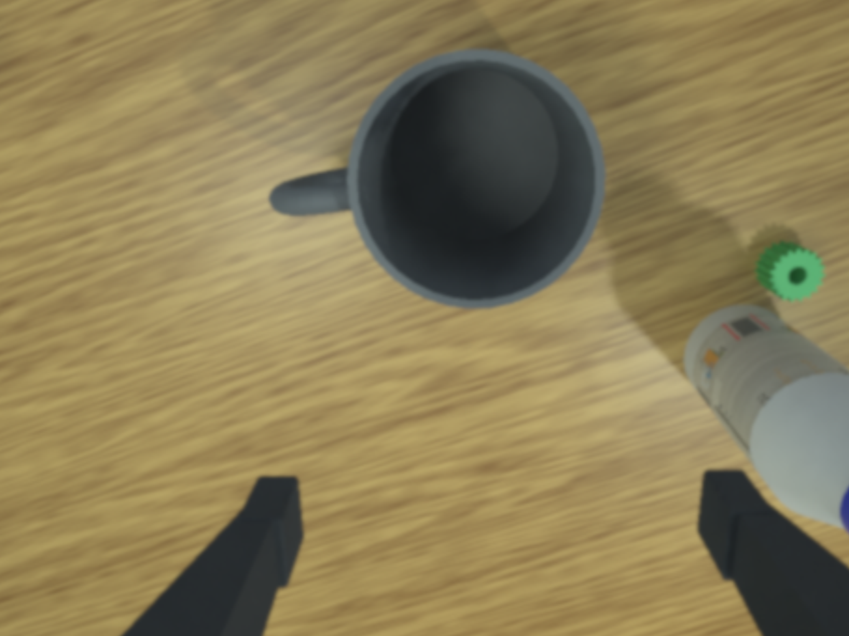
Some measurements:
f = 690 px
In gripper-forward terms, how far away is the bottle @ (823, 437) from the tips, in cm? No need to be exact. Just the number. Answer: 6
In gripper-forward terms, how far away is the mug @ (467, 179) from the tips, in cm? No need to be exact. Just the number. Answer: 17
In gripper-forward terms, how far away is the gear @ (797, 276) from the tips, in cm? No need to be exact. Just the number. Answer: 16
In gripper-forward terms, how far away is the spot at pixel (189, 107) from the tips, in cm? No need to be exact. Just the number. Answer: 18
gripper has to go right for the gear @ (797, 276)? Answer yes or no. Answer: yes
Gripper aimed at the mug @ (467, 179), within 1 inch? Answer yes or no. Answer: no
